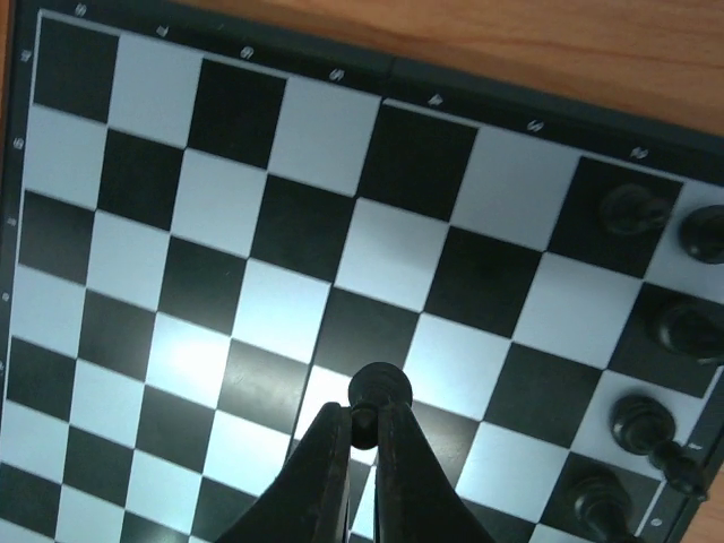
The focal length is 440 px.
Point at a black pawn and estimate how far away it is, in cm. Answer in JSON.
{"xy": [641, 424], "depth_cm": 13.7}
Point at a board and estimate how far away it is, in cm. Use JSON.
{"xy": [252, 223], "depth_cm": 15.7}
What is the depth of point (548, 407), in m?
0.15
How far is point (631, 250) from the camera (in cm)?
13.7
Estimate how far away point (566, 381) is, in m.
0.15
